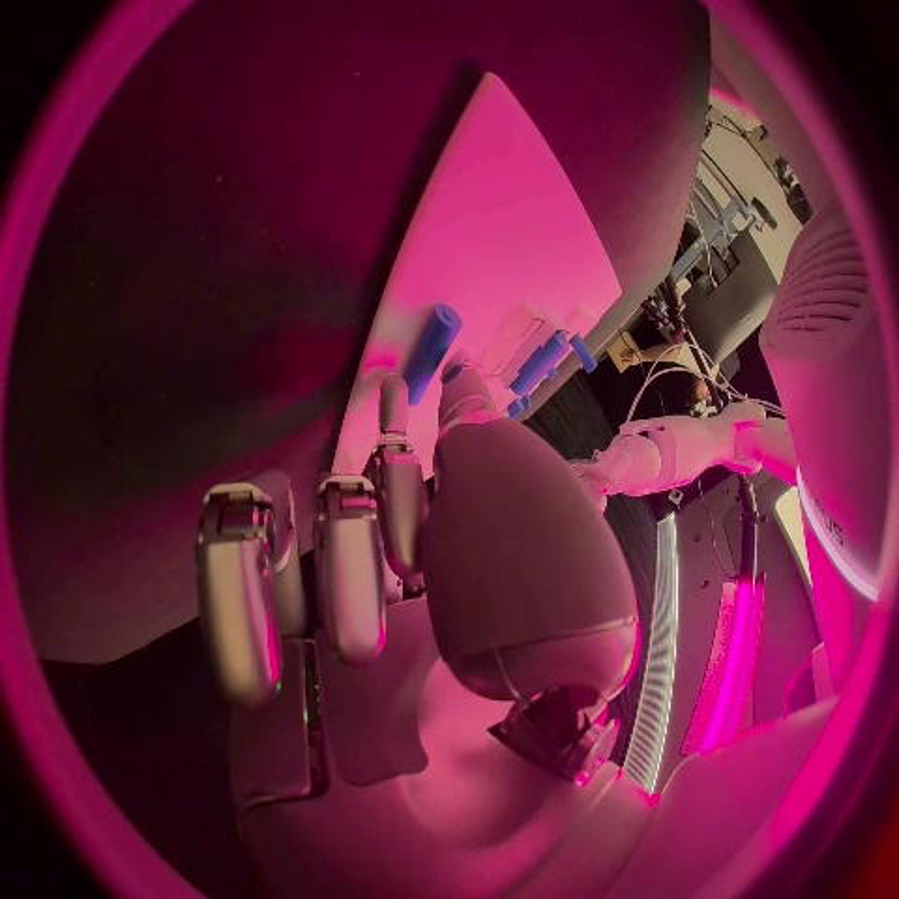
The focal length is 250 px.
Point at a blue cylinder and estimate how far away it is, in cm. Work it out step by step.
Location: (544, 356)
Opposite edges: (516, 390), (564, 335)
Apparent size = √((564 − 516)² + (390 − 335)²) = 73 px
Real size ≈ 5.7 cm
Depth = focal length × real size ÷ apparent size = 250 × 5.7 ÷ 73 = 19.5 cm
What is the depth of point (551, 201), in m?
0.092
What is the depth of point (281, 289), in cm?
6.4
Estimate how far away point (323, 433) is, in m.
0.138
